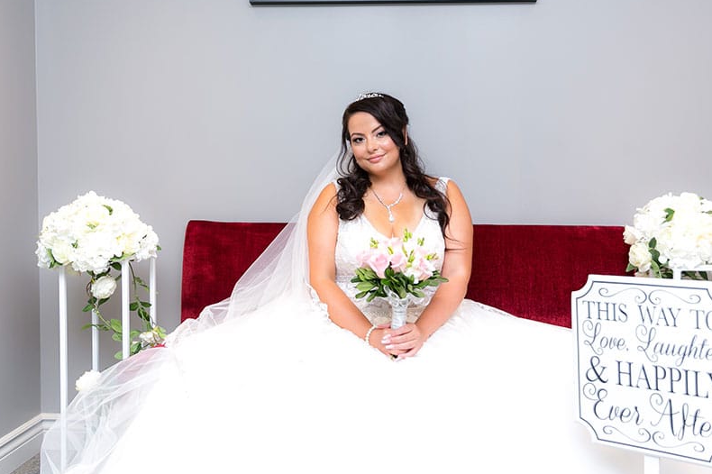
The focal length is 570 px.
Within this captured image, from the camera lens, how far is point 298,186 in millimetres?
2657

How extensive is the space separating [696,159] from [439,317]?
1452mm

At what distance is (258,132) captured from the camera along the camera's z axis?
266 centimetres

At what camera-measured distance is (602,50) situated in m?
2.50

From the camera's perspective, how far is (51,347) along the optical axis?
2800 mm

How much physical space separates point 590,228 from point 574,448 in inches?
45.9

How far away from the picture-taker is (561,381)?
165cm

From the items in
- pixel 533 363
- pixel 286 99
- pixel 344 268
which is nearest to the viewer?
pixel 533 363

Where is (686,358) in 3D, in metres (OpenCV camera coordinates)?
(0.74, 0.27, 1.26)

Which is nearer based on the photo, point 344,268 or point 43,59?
point 344,268

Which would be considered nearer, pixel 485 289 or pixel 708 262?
pixel 708 262

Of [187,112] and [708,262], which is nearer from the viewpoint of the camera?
[708,262]

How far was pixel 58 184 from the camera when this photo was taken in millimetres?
2742

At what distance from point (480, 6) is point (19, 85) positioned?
2.10 meters

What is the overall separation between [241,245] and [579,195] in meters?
1.53

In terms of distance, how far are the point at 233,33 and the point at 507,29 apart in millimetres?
1252

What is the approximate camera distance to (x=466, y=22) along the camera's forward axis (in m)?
2.53

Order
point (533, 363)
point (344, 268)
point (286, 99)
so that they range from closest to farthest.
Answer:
point (533, 363), point (344, 268), point (286, 99)

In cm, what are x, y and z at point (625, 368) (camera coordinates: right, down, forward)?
(63, 31, 132)

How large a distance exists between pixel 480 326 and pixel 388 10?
1475mm

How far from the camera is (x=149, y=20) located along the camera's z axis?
8.68ft

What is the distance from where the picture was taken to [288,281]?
2199 mm

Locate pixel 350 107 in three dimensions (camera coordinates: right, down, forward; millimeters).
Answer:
(-22, -503, 2203)
